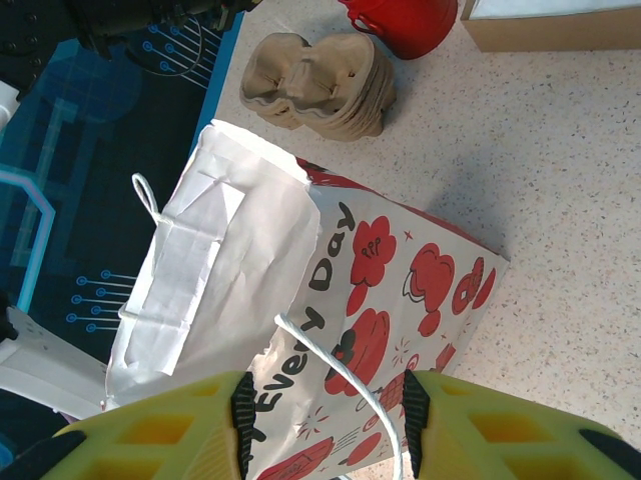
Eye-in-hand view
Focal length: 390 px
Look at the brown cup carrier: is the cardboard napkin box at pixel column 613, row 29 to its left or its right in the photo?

right

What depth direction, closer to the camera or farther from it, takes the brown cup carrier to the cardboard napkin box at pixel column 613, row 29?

closer

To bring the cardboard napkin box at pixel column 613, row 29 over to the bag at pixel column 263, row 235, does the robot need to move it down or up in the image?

down

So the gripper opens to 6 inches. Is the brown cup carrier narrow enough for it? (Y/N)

Y

